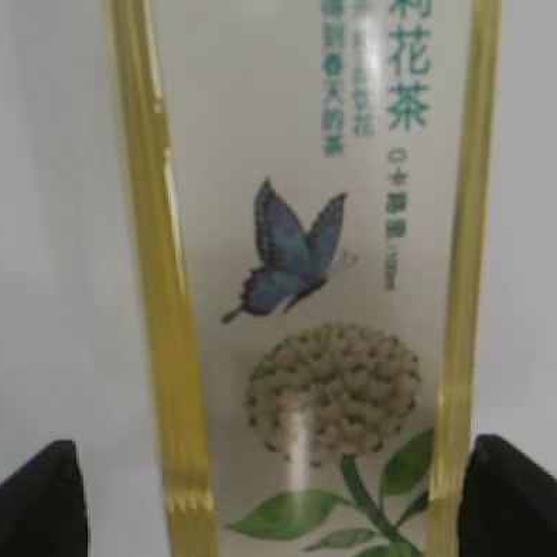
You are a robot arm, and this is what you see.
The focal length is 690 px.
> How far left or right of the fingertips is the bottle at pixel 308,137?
Right 0.2 in
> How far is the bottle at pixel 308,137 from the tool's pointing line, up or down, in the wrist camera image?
Up 2.2 in
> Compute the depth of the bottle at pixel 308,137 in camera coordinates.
About 3.9 in
